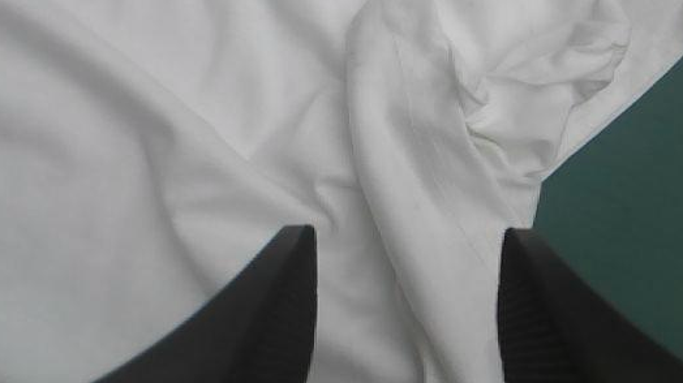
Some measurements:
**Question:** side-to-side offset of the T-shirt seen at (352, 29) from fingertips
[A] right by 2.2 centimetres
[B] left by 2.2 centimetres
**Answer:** B

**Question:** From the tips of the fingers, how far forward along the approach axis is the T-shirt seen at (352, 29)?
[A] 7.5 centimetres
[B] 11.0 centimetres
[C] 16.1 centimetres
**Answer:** C

